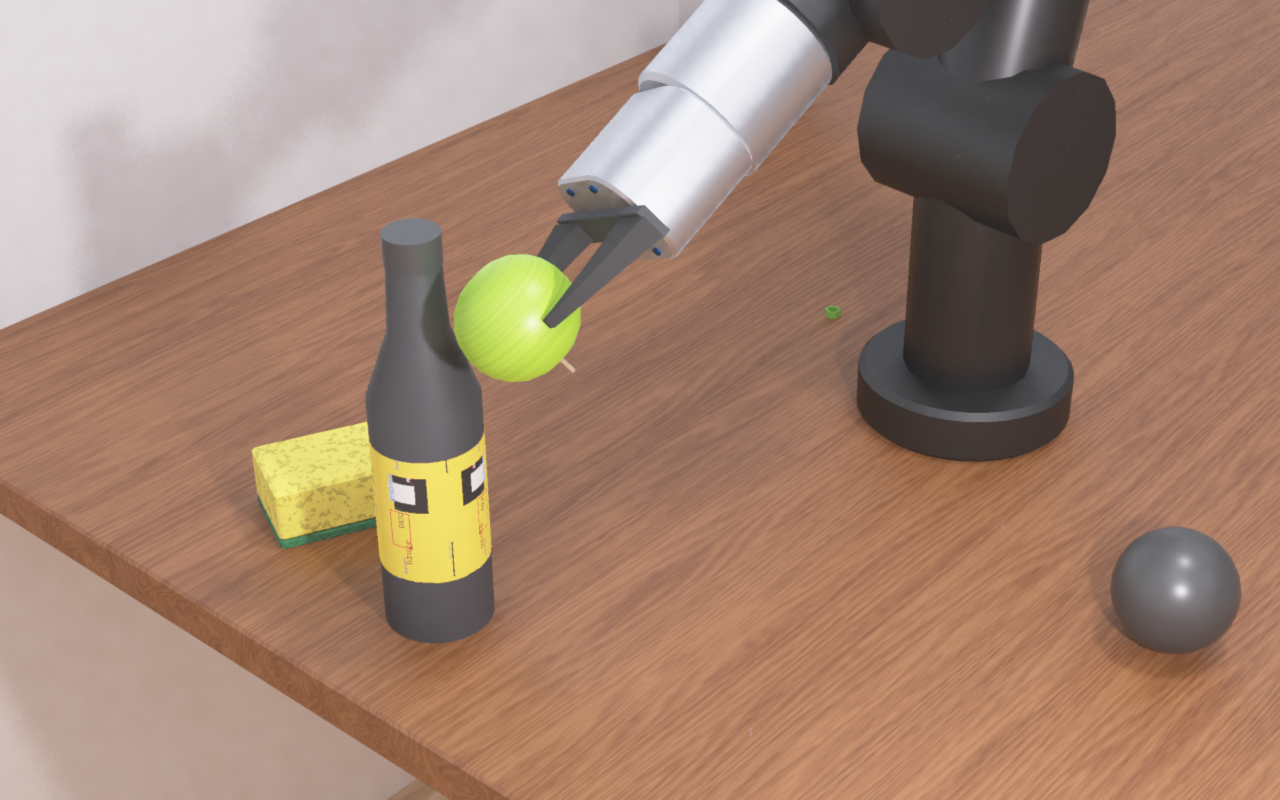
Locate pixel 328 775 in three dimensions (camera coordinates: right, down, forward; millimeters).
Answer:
(-285, 344, 1804)

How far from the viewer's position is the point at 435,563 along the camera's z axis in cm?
103.1

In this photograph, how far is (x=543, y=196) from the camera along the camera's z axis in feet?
5.05

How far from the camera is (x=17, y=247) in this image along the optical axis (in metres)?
1.35

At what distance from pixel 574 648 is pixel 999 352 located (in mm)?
334

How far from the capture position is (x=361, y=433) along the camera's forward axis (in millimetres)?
1168

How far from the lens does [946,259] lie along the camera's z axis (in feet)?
3.84

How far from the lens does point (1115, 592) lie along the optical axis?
103.1cm

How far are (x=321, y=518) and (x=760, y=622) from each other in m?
0.26

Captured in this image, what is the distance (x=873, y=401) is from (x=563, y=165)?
461 mm

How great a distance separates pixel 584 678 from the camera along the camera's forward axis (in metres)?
1.03

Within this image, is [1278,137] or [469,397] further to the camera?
[1278,137]

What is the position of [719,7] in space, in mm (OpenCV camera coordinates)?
(39, -192, 964)

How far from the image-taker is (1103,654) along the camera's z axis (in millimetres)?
1044

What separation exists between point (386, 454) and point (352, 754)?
881mm

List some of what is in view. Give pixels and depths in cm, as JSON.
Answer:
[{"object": "sponge", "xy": [316, 485], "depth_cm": 112.2}, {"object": "bottle", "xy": [427, 451], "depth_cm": 99.5}]

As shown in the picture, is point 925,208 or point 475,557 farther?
point 925,208

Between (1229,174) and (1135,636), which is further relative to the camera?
(1229,174)
